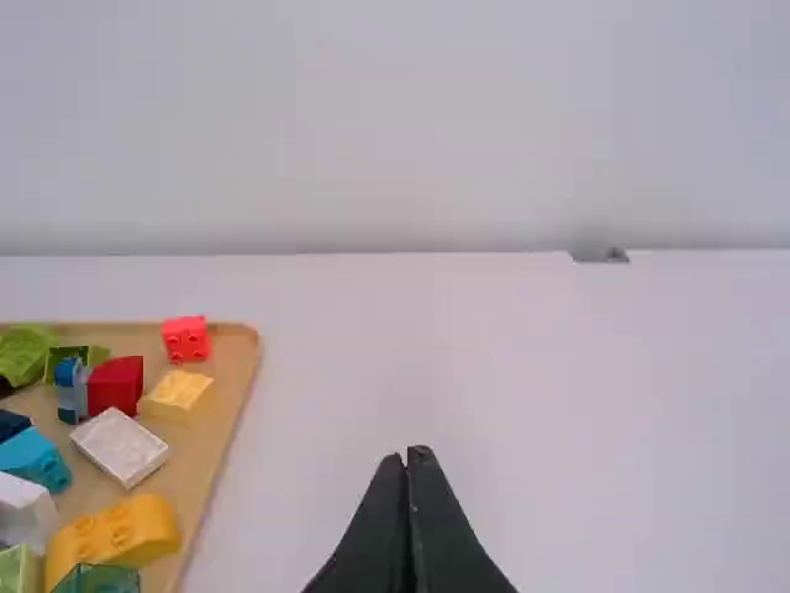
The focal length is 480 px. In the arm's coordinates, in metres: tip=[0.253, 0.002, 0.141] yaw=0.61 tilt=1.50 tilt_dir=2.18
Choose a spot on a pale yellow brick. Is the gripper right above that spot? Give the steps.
Pale yellow brick: pixel (178, 393)
Where the gripper would land: below the picture
Error right in the picture ≈ -0.161 m
Error up in the picture ≈ 0.196 m
Picture right, in the arm's axes = (cos(yaw), sin(yaw)) = (cos(0.61), sin(0.61)) = (0.820, 0.573)
Picture up, in the arm's axes = (-sin(yaw), cos(yaw)) = (-0.573, 0.820)
Move = error right × picture right + error up × picture up = -0.161 × (0.820, 0.573) + 0.196 × (-0.573, 0.820) = (-0.244, 0.068) m
Goal = tip + move = (0.253, 0.002) + (-0.244, 0.068) = (0.009, 0.070) m
Length of the move = √((-0.244)² + 0.068²) = 0.253 m
Lined up (within 0.02 m)? 0.253 ≥ 0.02, so no
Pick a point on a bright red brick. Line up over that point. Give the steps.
Bright red brick: pixel (185, 339)
Where the gripper would land: below the picture
Error right in the picture ≈ -0.178 m
Error up in the picture ≈ 0.254 m
Picture right, in the arm's axes = (cos(yaw), sin(yaw)) = (cos(0.61), sin(0.61)) = (0.820, 0.573)
Picture up, in the arm's axes = (-sin(yaw), cos(yaw)) = (-0.573, 0.820)
Move = error right × picture right + error up × picture up = -0.178 × (0.820, 0.573) + 0.254 × (-0.573, 0.820) = (-0.292, 0.106) m
Goal = tip + move = (0.253, 0.002) + (-0.292, 0.106) = (-0.039, 0.108) m
Length of the move = √((-0.292)² + 0.106²) = 0.311 m
Lined up to begin with (within 0.02 m)? 0.311 ≥ 0.02, so no
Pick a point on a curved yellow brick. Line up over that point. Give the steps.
Curved yellow brick: pixel (146, 526)
Where the gripper would land: below the picture
Error right in the picture ≈ -0.140 m
Error up in the picture ≈ 0.095 m
Picture right, in the arm's axes = (cos(yaw), sin(yaw)) = (cos(0.61), sin(0.61)) = (0.820, 0.573)
Picture up, in the arm's axes = (-sin(yaw), cos(yaw)) = (-0.573, 0.820)
Move = error right × picture right + error up × picture up = -0.140 × (0.820, 0.573) + 0.095 × (-0.573, 0.820) = (-0.169, -0.002) m
Goal = tip + move = (0.253, 0.002) + (-0.169, -0.002) = (0.084, 0.000) m
Length of the move = √((-0.169)² + (-0.002)²) = 0.169 m
Lined up to begin with (within 0.02 m)? 0.169 ≥ 0.02, so no
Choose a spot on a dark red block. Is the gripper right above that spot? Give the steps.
Dark red block: pixel (116, 383)
Where the gripper would land: below the picture
Error right in the picture ≈ -0.199 m
Error up in the picture ≈ 0.190 m
Picture right, in the arm's axes = (cos(yaw), sin(yaw)) = (cos(0.61), sin(0.61)) = (0.820, 0.573)
Picture up, in the arm's axes = (-sin(yaw), cos(yaw)) = (-0.573, 0.820)
Move = error right × picture right + error up × picture up = -0.199 × (0.820, 0.573) + 0.190 × (-0.573, 0.820) = (-0.272, 0.042) m
Goal = tip + move = (0.253, 0.002) + (-0.272, 0.042) = (-0.019, 0.044) m
Length of the move = √((-0.272)² + 0.042²) = 0.275 m
Lined up (within 0.02 m)? 0.275 ≥ 0.02, so no
